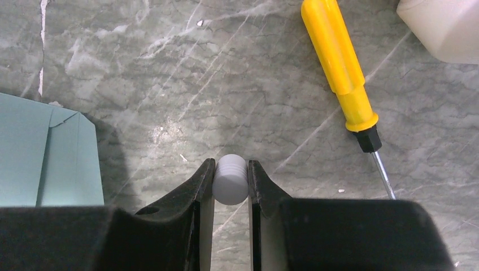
distance camera to the yellow-handled screwdriver at 321,15 (centimeters): 12.6
distance camera to the envelope at 50,177 (centimeters): 16.7
distance camera to the small white cap at 230,180 (centimeters): 12.5
the yellow-handled screwdriver at 321,15 left-right relation to gripper: right
end effector lateral offset to the small white cap at 230,180 (centimeters): left by 0.1
